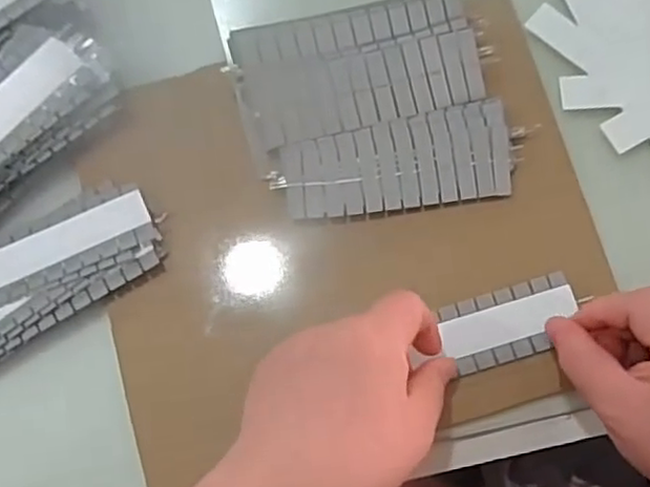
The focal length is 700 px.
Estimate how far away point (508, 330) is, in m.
0.38
